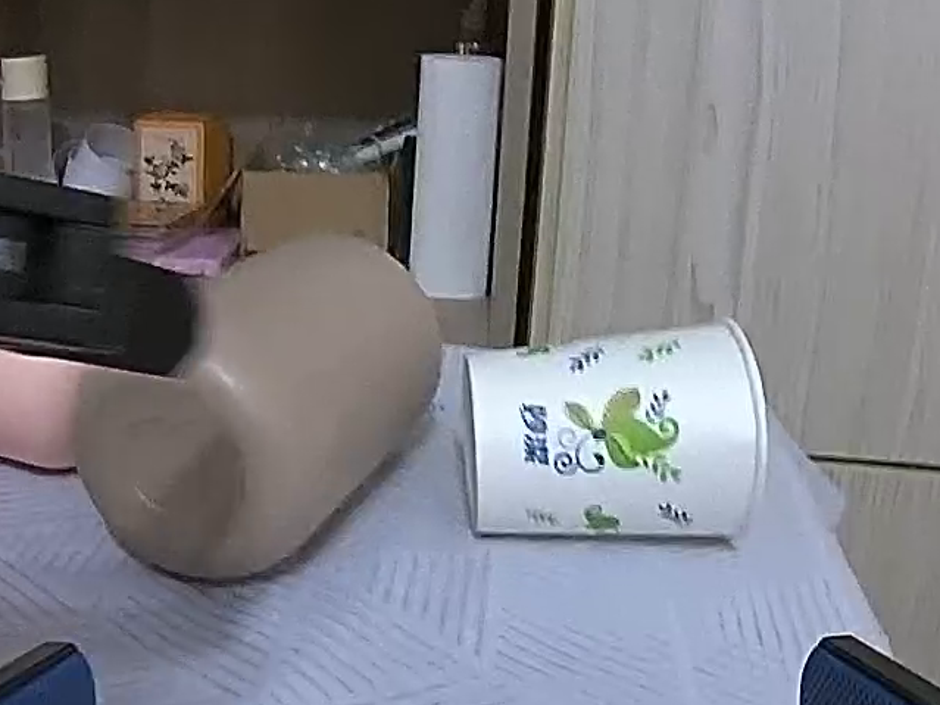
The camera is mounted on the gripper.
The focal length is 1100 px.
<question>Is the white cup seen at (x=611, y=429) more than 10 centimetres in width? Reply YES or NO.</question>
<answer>NO.</answer>
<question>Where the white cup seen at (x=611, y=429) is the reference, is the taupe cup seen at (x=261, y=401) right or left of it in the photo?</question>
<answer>left</answer>
